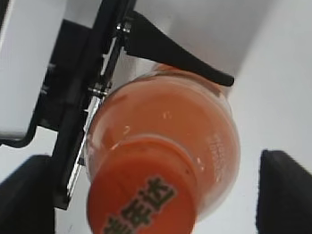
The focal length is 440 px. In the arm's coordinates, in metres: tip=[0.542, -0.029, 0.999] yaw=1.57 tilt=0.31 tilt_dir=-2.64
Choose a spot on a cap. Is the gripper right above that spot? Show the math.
Cap: at (142, 209)
Spot straight below the gripper: (157, 186)
Offset right in the picture ≈ -0.003 m
Offset up in the picture ≈ -0.003 m
Picture right, in the arm's axes = (cos(yaw), sin(yaw)) = (cos(1.57), sin(1.57)) = (0.001, 1.000)
Picture up, in the arm's axes = (-sin(yaw), cos(yaw)) = (-1.000, 0.001)
Move = offset right * picture right + offset up * picture up = -0.003 * (0.001, 1.000) + (-0.003) * (-1.000, 0.001) = (0.003, -0.003) m
Goal = tip + move = (0.542, -0.029) + (0.003, -0.003) = (0.545, -0.032) m
Distance to move = sqrt(0.003^2 + (-0.003)^2) = 0.004 m
Lined up (within 0.02 m)? 0.004 < 0.02, so yes
